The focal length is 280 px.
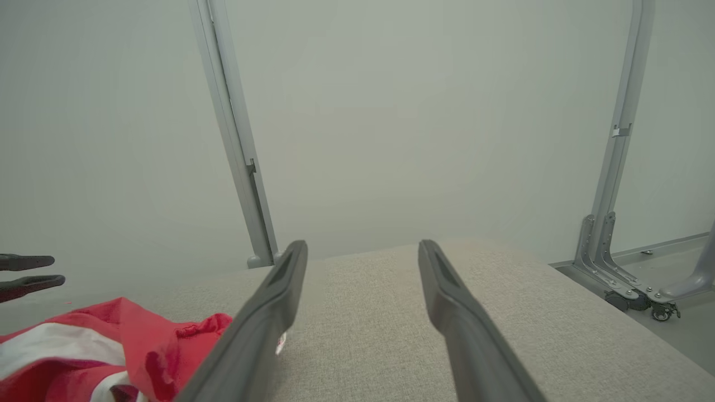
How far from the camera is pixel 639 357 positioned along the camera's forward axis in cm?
22.5

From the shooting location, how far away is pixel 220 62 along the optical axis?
592 millimetres

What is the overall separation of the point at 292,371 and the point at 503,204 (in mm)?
739

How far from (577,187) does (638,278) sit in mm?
345

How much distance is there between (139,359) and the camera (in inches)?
7.18

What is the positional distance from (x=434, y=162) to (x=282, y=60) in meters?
0.430

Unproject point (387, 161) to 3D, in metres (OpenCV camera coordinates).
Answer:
(0.075, -0.162, 0.703)

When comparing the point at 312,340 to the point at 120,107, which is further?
the point at 120,107

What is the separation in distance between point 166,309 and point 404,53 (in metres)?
0.663

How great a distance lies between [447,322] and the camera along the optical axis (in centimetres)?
7.9

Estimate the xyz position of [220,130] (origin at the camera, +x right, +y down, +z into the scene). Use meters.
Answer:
(-0.319, -0.218, 0.632)

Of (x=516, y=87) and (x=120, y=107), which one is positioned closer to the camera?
(x=120, y=107)

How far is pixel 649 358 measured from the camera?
22.3cm

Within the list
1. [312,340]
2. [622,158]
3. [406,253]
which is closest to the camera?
[312,340]

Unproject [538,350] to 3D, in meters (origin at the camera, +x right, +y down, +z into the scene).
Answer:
(0.158, 0.111, 0.239)

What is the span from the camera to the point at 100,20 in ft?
1.719

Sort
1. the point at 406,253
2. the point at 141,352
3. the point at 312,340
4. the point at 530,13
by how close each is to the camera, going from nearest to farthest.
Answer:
the point at 141,352 → the point at 312,340 → the point at 406,253 → the point at 530,13

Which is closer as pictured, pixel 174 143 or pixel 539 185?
pixel 174 143

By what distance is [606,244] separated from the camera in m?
0.828

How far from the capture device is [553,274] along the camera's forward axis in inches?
14.29

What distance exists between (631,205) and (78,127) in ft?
4.821

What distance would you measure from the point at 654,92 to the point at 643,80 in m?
0.050

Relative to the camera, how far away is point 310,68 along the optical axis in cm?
60.9
